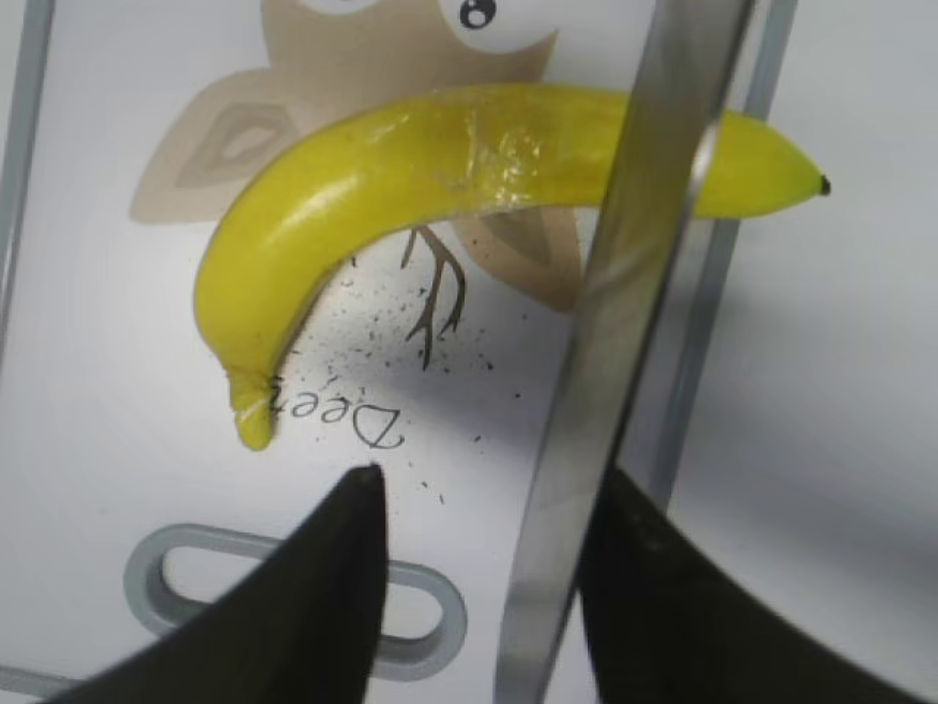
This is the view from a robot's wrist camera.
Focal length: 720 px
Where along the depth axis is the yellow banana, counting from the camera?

19 cm

